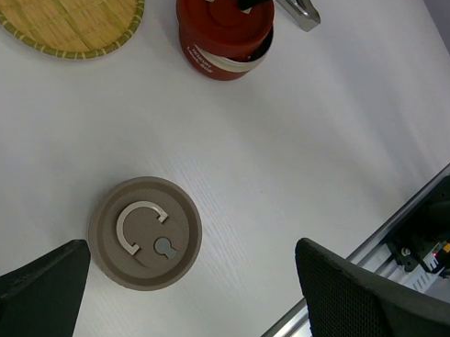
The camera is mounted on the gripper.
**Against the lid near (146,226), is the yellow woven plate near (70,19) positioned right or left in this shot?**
left

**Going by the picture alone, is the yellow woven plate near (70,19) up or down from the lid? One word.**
up

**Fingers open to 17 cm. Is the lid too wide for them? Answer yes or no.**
no

